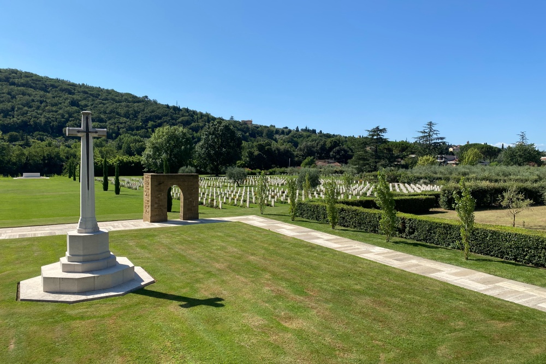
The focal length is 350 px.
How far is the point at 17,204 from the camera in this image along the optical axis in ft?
80.3

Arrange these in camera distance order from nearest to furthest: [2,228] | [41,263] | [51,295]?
1. [51,295]
2. [41,263]
3. [2,228]

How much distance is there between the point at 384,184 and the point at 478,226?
11.2 ft

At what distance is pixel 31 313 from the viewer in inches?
252

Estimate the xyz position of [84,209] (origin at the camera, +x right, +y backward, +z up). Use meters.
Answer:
(-4.36, -8.02, -0.63)

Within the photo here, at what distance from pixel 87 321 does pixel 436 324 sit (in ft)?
20.5

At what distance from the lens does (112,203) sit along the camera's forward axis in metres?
26.3

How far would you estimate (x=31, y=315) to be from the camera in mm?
6340

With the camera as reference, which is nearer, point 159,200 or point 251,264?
point 251,264

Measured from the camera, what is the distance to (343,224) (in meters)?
17.0

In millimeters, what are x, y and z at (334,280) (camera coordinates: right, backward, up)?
(1565, -8727, -2482)

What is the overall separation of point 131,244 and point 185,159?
49.9 m

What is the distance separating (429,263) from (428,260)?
0.49 metres

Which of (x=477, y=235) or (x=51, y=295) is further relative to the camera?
(x=477, y=235)

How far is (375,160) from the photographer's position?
58594 millimetres

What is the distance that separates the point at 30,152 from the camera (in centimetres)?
7231

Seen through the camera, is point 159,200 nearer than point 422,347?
No

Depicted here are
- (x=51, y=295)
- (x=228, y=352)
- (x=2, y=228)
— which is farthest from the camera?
(x=2, y=228)

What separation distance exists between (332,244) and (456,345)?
7392mm

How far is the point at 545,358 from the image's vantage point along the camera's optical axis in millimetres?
5117

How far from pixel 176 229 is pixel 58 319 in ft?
30.3

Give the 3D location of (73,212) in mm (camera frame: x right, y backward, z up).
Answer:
(-12372, -21484, -1867)

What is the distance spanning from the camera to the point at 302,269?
964 cm
